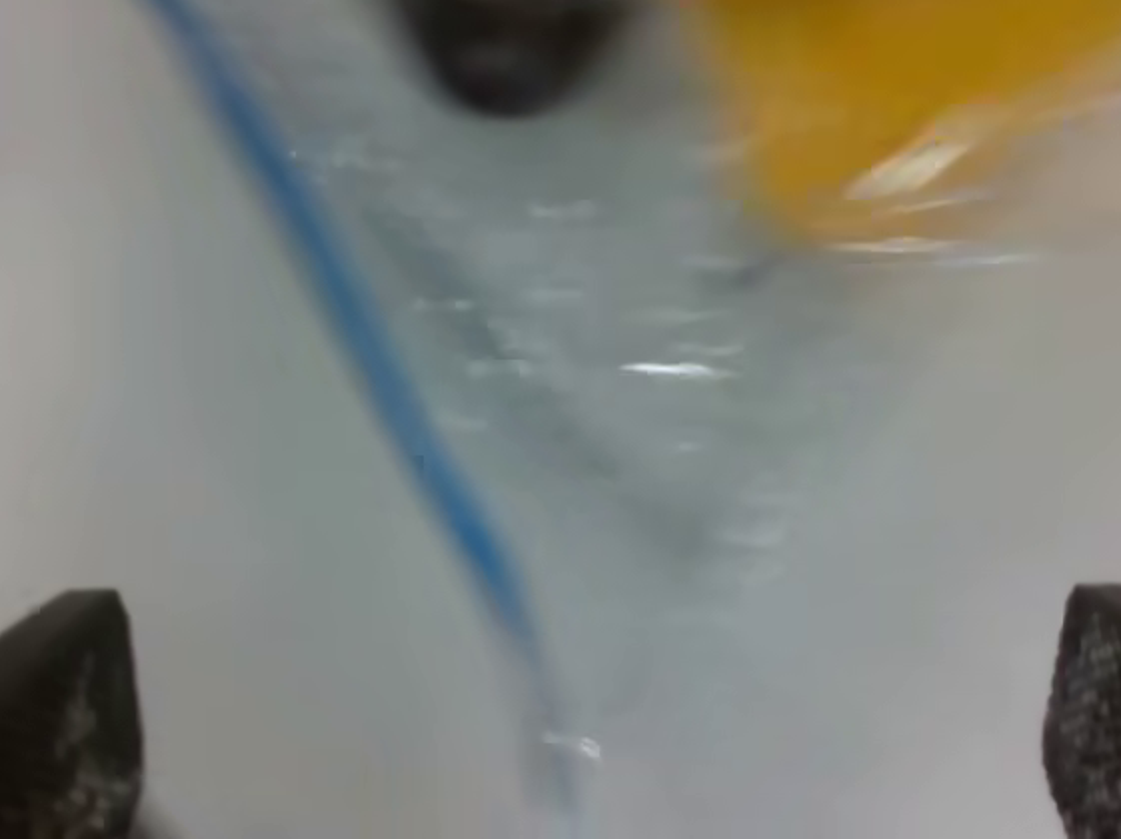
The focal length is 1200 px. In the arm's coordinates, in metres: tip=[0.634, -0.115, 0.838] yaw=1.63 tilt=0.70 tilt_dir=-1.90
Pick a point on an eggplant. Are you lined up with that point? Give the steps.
Eggplant: pixel (502, 0)
Where the gripper would land if lowered vertically: (1038, 436)
Gap right in the picture ~ -0.136 m
Gap up in the picture ~ 0.095 m
Picture right, in the arm's axes = (cos(yaw), sin(yaw)) = (cos(1.63), sin(1.63)) = (-0.059, 0.998)
Picture up, in the arm's axes = (-sin(yaw), cos(yaw)) = (-0.998, -0.059)
Move = gap right * picture right + gap up * picture up = -0.136 * (-0.059, 0.998) + 0.095 * (-0.998, -0.059) = (-0.087, -0.141) m
New position = tip + move = (0.634, -0.115) + (-0.087, -0.141) = (0.547, -0.256) m
Distance to move = sqrt((-0.087)**2 + (-0.141)**2) = 0.166 m
Lined up (within 0.02 m)? 0.166 >= 0.02, so no
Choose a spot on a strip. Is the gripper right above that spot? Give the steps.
Strip: pixel (334, 300)
Where the gripper would land if lowered vertically: (1038, 436)
Gap right in the picture ~ -0.205 m
Gap up in the picture ~ 0.016 m
Picture right, in the arm's axes = (cos(yaw), sin(yaw)) = (cos(1.63), sin(1.63)) = (-0.059, 0.998)
Picture up, in the arm's axes = (-sin(yaw), cos(yaw)) = (-0.998, -0.059)
Move = gap right * picture right + gap up * picture up = -0.205 * (-0.059, 0.998) + 0.016 * (-0.998, -0.059) = (-0.004, -0.206) m
New position = tip + move = (0.634, -0.115) + (-0.004, -0.206) = (0.630, -0.321) m
Distance to move = sqrt((-0.004)**2 + (-0.206)**2) = 0.206 m
Lined up (within 0.02 m)? 0.206 >= 0.02, so no
